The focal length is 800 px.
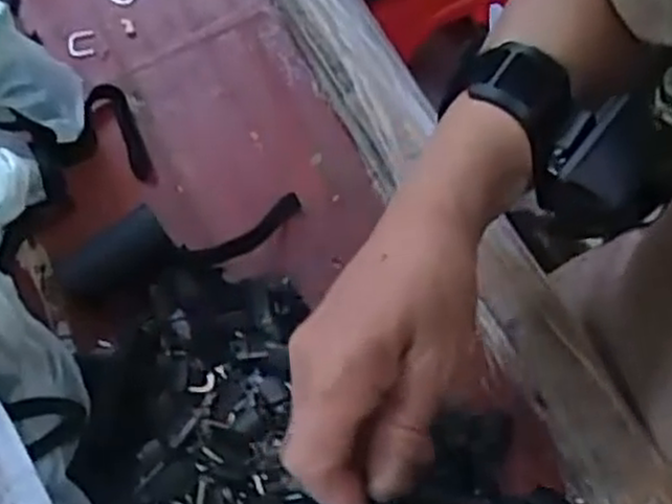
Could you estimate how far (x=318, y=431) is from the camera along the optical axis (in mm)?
274

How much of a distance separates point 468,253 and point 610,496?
5.68 inches

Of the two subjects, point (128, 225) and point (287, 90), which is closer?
point (128, 225)

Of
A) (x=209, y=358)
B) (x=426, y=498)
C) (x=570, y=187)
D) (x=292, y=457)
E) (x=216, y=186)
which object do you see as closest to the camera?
(x=292, y=457)

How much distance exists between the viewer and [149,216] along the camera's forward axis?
1.482 feet

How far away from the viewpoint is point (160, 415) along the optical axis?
39.9 cm

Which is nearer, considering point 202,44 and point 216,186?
point 216,186

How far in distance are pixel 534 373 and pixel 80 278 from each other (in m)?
0.253

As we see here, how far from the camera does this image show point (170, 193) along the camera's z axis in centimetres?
49.3

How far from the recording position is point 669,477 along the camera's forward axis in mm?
355

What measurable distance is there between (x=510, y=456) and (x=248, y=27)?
324 millimetres

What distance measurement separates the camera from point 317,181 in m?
0.478

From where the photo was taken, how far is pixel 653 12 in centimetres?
34.1

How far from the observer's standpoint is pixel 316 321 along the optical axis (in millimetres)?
298

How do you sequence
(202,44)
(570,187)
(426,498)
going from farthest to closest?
(202,44), (426,498), (570,187)

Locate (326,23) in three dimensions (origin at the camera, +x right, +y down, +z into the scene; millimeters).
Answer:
(-5, -139, 506)

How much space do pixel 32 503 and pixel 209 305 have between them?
0.140 metres

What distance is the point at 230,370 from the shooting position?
1.365 ft

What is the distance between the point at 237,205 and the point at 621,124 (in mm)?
232

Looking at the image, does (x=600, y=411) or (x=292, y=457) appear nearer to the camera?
(x=292, y=457)

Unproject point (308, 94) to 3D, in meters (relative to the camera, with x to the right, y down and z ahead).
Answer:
(-0.017, -0.097, 0.512)

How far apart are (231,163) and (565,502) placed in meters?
0.274

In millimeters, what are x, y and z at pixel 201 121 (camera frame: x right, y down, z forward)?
(-82, -80, 512)
